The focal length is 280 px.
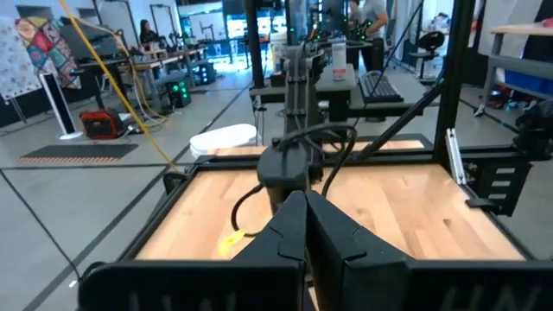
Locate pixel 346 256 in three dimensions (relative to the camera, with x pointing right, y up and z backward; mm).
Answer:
(15, -21, -61)

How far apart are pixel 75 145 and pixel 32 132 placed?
1.566 metres

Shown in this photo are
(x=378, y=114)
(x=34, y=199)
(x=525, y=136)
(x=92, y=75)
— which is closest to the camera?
(x=525, y=136)

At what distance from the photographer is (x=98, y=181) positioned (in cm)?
289.0

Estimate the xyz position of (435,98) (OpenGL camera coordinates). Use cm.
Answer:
(40.8, 15.4, -72.4)

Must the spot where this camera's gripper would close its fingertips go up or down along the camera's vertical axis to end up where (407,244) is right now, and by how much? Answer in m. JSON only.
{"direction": "down", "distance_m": 0.145}

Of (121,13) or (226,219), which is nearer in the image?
(226,219)

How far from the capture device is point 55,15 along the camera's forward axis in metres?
4.906

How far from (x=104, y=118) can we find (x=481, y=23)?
4964 millimetres

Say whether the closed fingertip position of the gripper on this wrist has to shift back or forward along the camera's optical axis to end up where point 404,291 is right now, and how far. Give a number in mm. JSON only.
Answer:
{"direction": "back", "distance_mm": 71}

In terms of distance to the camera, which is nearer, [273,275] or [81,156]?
[273,275]

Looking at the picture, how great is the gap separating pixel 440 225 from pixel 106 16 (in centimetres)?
546.5

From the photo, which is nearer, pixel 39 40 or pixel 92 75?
pixel 92 75

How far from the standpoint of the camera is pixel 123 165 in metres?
3.191

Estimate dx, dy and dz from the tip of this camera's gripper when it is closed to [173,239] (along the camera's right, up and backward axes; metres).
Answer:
(-0.241, -0.160, -0.501)

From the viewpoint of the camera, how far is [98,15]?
13.955ft

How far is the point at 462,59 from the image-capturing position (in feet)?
2.167

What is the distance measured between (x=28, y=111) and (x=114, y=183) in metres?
3.857

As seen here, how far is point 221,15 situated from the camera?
5.316 meters

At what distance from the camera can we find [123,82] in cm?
461.0

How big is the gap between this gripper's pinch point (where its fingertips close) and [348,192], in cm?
62.9

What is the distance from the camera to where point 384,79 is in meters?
1.393

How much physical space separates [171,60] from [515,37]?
4813mm

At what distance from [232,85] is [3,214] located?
423.1 centimetres

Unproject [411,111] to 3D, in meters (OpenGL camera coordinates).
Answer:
(0.361, 0.128, -0.755)

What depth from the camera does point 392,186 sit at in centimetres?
71.7

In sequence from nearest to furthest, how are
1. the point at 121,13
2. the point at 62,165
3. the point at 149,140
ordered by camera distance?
1. the point at 62,165
2. the point at 149,140
3. the point at 121,13
